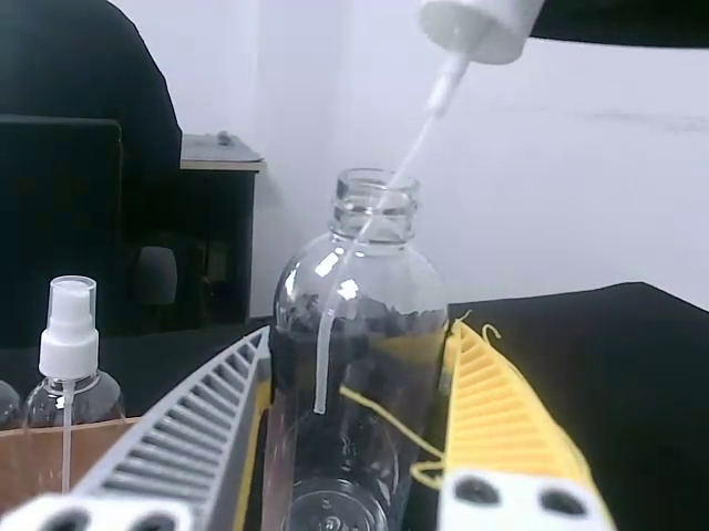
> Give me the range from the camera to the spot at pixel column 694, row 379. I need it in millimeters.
That's 528 millimeters.
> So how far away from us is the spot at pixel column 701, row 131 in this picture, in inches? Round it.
That's 29 inches.
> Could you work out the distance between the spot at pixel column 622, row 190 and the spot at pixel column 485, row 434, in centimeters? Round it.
Approximately 90 centimeters.
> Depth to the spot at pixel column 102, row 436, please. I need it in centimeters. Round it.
Looks like 24 centimeters.
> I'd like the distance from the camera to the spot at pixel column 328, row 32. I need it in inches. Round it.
About 62 inches from the camera.
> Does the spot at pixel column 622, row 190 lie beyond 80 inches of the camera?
No.
